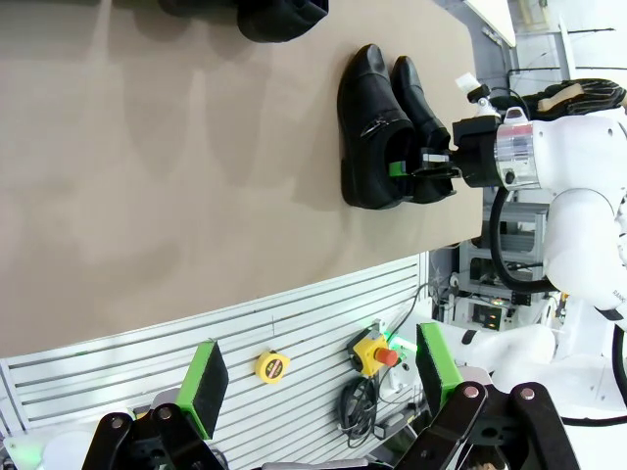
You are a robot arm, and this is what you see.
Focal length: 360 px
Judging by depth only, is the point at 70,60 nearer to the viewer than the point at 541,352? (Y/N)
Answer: Y
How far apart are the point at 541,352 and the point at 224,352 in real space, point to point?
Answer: The distance of the point at 541,352 from the point at 224,352 is about 67.1 cm.
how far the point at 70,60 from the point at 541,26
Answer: A straight line from the point at 70,60 to the point at 541,26 would be 465.5 cm long.
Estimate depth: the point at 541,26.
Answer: Along the camera's viewing axis, the point at 541,26 is 304.6 cm out.
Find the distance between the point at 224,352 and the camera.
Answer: Seen from the camera, the point at 224,352 lies at a depth of 59.3 cm.
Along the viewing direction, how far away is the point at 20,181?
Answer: In camera coordinates, the point at 20,181 has a depth of 25.9 cm.
